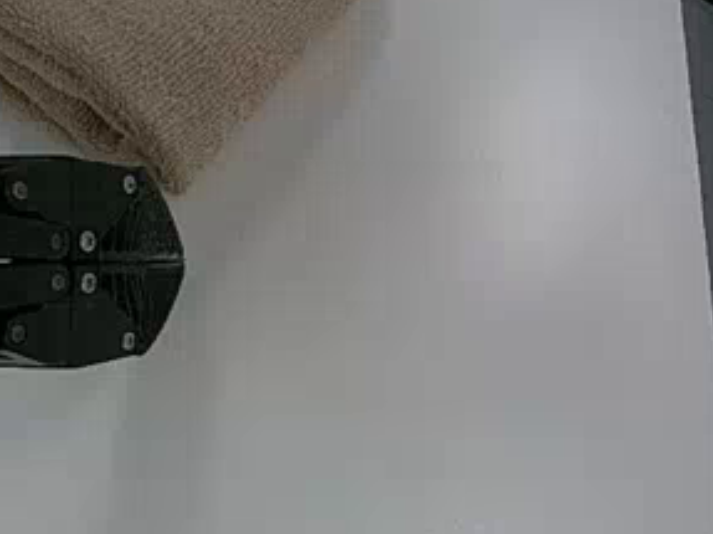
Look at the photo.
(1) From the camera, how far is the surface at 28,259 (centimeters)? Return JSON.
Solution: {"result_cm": 12.8}
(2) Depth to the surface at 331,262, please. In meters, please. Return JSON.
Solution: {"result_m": 0.231}
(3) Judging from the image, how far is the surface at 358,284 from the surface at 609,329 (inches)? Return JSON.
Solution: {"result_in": 5.1}
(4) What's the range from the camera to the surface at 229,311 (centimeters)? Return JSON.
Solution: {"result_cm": 21.2}
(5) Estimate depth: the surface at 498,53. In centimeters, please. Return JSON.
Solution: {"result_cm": 29.4}
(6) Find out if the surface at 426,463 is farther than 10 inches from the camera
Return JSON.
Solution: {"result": false}
